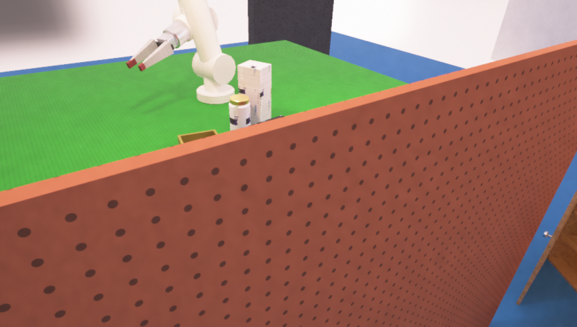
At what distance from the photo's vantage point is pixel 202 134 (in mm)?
1039

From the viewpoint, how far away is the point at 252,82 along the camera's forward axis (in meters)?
1.064

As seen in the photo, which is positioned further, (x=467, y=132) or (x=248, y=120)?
(x=248, y=120)

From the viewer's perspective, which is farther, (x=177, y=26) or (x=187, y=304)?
(x=177, y=26)

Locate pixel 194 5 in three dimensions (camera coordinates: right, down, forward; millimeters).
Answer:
(-283, -479, 1113)

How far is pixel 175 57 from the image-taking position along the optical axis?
1.788 meters

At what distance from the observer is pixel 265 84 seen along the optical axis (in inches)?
42.69

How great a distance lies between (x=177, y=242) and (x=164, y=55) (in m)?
0.901

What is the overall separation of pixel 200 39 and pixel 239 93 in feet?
0.815

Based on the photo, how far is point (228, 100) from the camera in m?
1.311

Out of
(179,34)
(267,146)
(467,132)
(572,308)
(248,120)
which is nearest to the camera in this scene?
(267,146)

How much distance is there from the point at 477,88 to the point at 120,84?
51.34 inches

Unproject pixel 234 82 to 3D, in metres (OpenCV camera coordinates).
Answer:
(-0.222, -0.334, 1.511)

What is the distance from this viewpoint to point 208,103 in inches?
50.93

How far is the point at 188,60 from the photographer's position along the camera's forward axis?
68.77 inches

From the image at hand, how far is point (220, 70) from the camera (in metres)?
1.251

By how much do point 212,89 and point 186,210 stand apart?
1.017 meters
